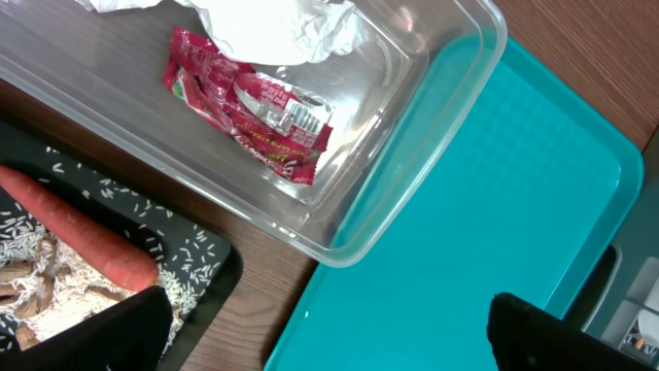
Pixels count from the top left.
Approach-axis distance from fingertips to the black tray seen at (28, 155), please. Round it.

15 centimeters

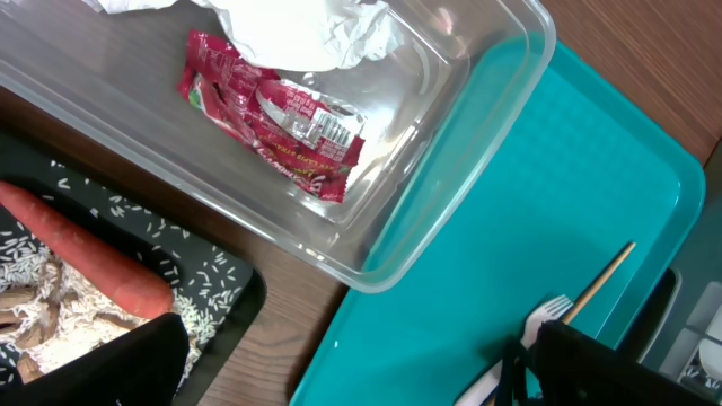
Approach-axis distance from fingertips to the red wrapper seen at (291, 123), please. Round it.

18 centimeters

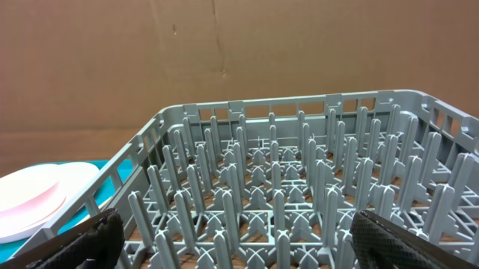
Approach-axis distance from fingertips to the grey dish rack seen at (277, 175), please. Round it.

22 centimeters

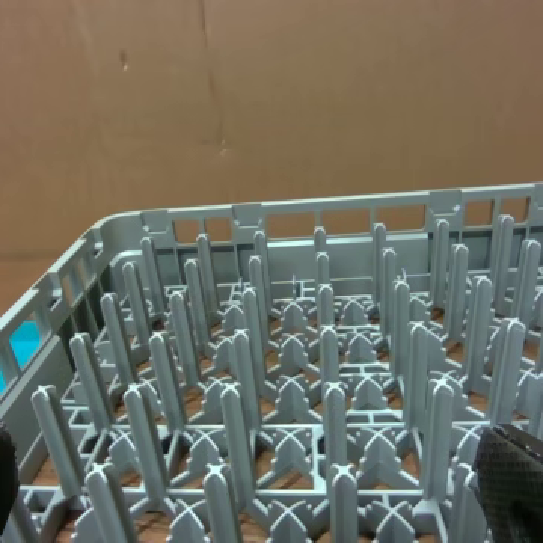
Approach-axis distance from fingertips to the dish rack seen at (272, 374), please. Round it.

24 centimeters

